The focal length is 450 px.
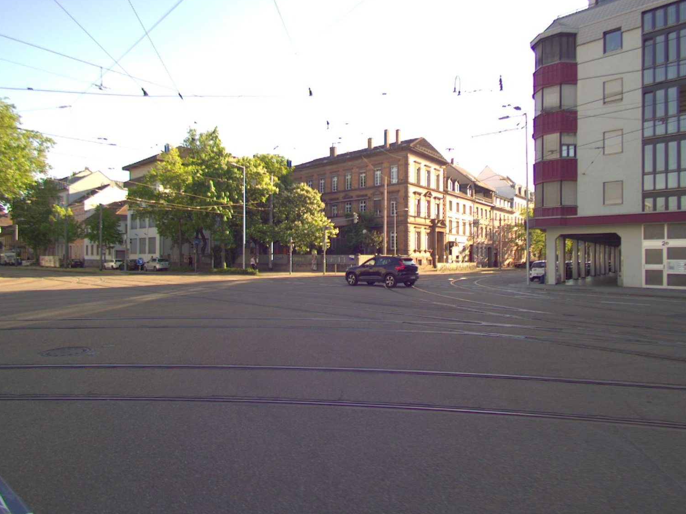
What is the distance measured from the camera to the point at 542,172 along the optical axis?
26.8 meters

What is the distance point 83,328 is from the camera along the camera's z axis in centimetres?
907

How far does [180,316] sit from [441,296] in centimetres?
981

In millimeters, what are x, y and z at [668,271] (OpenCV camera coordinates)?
(16711, 729, 23179)

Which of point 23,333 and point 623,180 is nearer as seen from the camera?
point 23,333

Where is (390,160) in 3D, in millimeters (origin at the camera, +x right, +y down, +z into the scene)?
(6229, -12352, 59239)

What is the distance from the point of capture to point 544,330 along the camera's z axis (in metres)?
8.96

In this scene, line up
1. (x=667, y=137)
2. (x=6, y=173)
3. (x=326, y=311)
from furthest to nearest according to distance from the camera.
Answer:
(x=6, y=173) → (x=667, y=137) → (x=326, y=311)

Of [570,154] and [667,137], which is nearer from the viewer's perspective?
[667,137]

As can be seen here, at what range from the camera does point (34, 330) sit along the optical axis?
29.4 feet

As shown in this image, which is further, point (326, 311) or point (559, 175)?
point (559, 175)

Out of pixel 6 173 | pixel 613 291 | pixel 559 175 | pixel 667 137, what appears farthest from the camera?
pixel 6 173

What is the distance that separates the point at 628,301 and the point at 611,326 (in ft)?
22.2

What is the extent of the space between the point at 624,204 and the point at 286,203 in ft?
113

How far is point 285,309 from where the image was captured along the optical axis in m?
12.8

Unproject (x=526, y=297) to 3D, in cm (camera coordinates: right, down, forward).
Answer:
(664, 144, 1641)

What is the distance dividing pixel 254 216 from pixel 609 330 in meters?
51.4

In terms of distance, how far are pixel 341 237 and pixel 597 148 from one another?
4267 cm

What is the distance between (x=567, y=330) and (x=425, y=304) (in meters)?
5.37

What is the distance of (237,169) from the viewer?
4503cm

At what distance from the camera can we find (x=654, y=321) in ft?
33.5

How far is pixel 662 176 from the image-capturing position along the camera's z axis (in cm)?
2565

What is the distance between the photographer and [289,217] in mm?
48235
